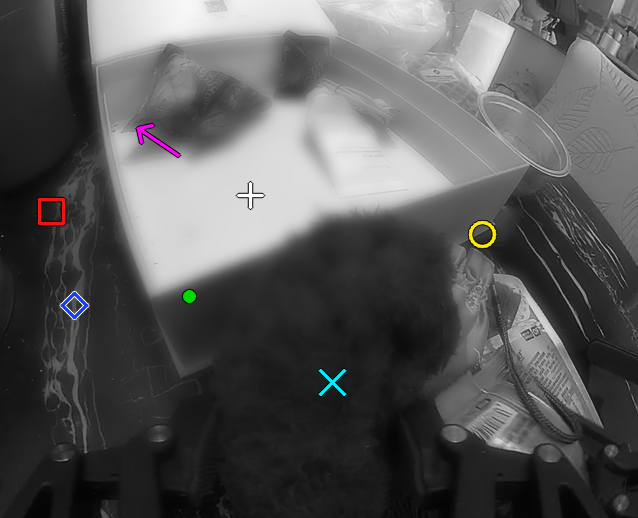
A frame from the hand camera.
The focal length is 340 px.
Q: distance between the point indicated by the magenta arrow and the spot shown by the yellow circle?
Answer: 0.240 metres
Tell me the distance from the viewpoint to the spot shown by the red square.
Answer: 0.163 metres
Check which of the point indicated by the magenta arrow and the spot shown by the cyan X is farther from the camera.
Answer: The point indicated by the magenta arrow
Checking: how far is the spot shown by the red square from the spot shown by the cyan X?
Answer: 0.205 metres
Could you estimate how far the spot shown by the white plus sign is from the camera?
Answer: 0.191 metres
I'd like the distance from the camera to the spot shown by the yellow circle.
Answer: 0.216 metres
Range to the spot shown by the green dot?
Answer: 0.092 metres
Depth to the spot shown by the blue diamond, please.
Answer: 0.132 metres
